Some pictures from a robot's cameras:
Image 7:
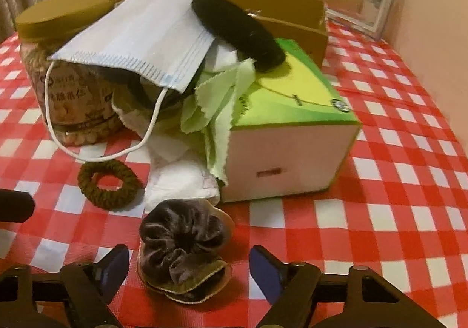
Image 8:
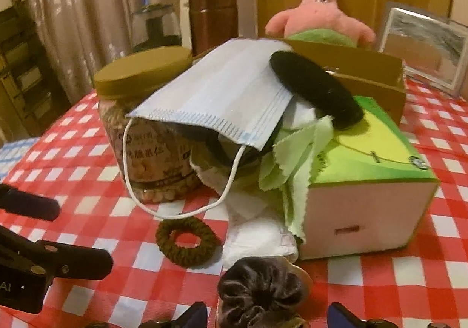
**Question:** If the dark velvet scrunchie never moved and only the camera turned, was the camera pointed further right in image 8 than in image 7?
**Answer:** no

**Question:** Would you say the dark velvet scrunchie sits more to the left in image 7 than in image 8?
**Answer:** yes

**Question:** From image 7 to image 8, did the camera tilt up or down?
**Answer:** up

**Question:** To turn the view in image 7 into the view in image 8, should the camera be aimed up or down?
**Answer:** up

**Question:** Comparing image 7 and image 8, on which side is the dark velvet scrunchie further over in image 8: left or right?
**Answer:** right

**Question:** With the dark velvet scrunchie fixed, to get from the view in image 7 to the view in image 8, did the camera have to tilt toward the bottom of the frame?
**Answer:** no

